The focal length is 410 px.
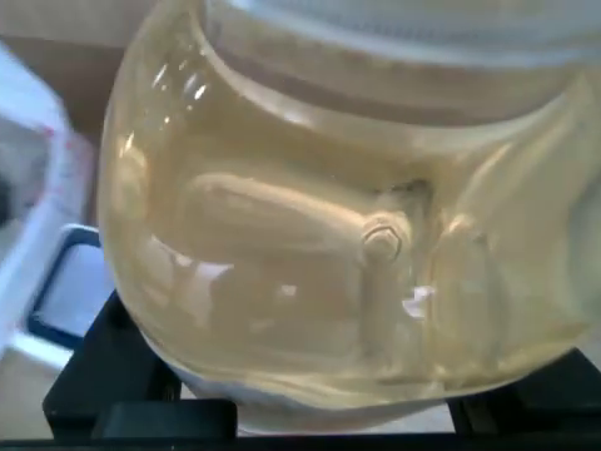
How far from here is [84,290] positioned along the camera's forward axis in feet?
0.961

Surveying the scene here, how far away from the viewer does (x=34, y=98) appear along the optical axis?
1.128ft

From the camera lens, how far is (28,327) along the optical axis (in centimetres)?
28.3

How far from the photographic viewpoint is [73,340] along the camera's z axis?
0.277 metres

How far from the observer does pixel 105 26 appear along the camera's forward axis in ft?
1.679

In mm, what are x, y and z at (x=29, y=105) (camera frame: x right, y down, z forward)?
(-247, -109, 349)

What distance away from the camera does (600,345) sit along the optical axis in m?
0.308

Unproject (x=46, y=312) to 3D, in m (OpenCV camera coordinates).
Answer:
(-0.189, 0.065, 0.287)

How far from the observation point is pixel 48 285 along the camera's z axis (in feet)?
0.975

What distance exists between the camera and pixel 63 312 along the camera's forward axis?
0.286 metres

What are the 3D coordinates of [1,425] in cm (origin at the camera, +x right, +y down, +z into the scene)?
(-24.0, 16.1, 30.5)

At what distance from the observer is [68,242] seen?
31.3 centimetres
